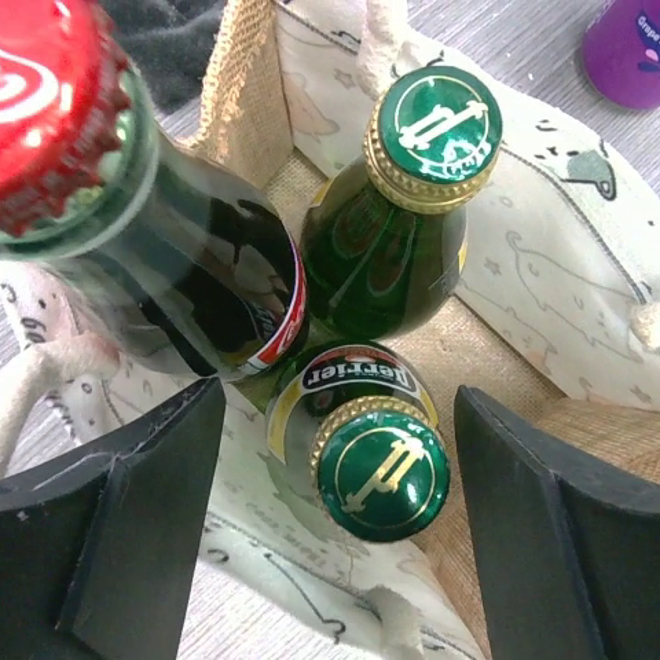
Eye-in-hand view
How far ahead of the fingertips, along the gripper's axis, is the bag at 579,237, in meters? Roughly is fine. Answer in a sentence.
Only counting the approach direction, the bag at 579,237 is forward of the fingertip plane by 0.05m.
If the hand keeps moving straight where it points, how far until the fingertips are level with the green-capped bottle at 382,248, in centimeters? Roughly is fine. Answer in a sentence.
To be level with the green-capped bottle at 382,248, the gripper must still advance 3cm.
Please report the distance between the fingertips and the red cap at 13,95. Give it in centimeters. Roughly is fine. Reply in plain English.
Straight-line range from the fingertips to the red cap at 13,95: 12cm.
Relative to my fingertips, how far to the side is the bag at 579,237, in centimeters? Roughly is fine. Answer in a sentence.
I need to move sideways to line up with the bag at 579,237, and the move is 8cm to the right.
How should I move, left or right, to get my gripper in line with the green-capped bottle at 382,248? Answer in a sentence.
To center on the green-capped bottle at 382,248, the arm must translate right.
